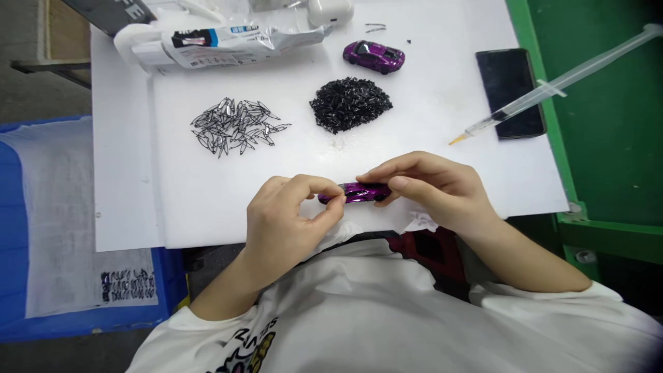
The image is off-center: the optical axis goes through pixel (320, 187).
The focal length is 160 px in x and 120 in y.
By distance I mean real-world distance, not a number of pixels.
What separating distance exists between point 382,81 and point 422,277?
1.307 ft

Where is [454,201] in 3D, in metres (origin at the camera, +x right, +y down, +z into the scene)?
(0.092, 0.013, 0.112)

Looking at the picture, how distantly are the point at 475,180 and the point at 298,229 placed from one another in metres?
0.136

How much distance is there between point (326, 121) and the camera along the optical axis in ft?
0.643

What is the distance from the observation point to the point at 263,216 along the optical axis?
11.0 cm

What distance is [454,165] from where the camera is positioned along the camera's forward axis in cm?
12.0

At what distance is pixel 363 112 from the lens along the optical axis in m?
0.192

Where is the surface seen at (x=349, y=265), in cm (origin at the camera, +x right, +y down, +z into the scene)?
(4.9, 17.5, 27.4)

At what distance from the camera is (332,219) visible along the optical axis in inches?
5.43

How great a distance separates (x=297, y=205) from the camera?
0.115m

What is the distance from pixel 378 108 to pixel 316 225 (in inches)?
7.50

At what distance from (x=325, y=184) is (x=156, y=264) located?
0.428 metres

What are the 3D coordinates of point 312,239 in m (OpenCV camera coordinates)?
(-0.006, 0.055, 0.131)

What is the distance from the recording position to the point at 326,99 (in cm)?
19.1

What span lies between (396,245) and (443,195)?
0.944 feet

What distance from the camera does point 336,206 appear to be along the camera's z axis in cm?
14.2

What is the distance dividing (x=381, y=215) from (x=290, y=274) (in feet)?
0.669

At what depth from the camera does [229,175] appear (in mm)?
195
